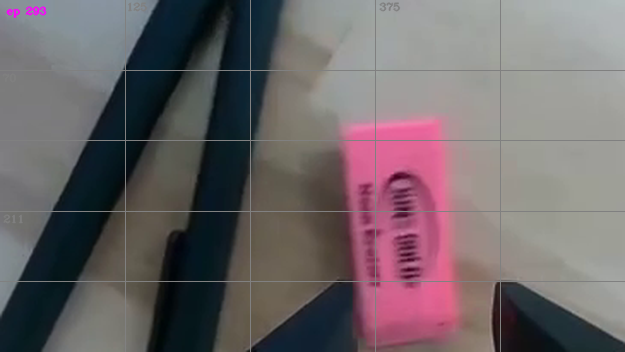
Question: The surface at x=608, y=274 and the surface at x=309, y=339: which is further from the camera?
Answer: the surface at x=608, y=274

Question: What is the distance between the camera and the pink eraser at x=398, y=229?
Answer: 0.117 m

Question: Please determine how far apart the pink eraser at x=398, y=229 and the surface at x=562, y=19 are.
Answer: 0.058 m

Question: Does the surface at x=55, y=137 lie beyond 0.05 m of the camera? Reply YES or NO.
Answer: YES

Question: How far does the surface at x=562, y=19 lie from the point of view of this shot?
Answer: 0.117 m

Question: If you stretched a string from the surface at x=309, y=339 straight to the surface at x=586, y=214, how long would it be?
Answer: 0.079 m

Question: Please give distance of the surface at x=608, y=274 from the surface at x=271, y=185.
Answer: 0.082 m

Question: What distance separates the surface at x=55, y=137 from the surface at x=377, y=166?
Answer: 0.066 m

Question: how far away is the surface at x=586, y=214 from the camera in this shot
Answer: 0.121 m

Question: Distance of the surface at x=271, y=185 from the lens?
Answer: 0.122 m

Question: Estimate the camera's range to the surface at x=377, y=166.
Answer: 0.116 m

